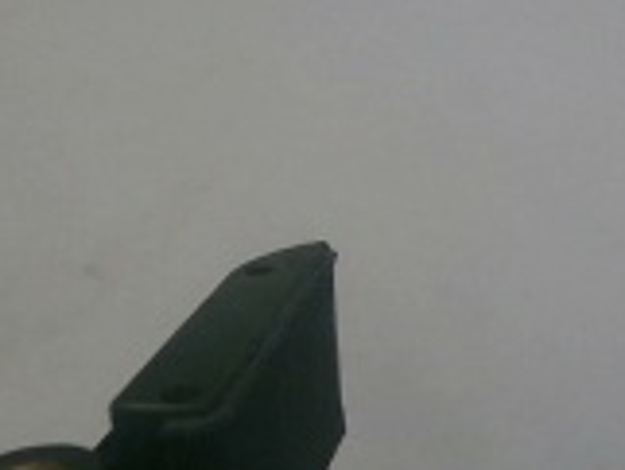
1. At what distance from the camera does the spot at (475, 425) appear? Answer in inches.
About 6.2 in from the camera.
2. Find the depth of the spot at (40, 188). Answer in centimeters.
Approximately 20.9 cm.
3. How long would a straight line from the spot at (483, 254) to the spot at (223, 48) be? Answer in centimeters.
Around 9.8 cm.
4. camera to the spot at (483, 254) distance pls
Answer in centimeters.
The depth is 18.4 cm.
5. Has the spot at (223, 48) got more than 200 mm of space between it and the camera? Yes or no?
Yes
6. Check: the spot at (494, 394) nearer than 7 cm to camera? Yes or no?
No
